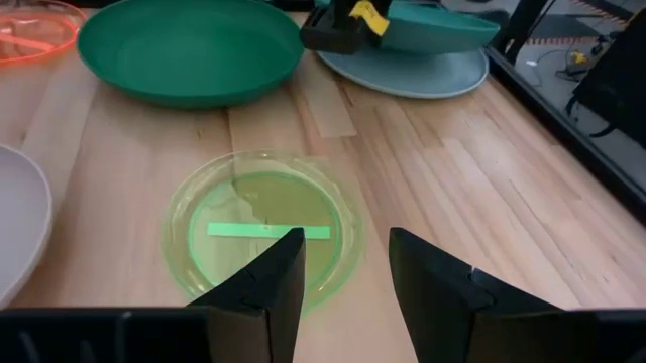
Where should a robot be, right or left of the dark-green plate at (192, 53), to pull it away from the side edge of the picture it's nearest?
right
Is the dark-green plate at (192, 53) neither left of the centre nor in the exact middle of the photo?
no
